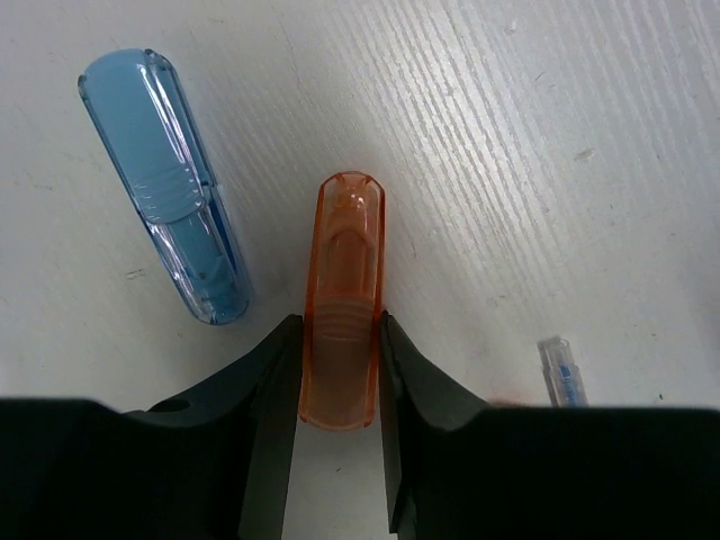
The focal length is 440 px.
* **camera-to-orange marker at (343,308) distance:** 0.14 m
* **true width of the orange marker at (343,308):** 0.02 m
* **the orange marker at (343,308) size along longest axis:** 0.08 m
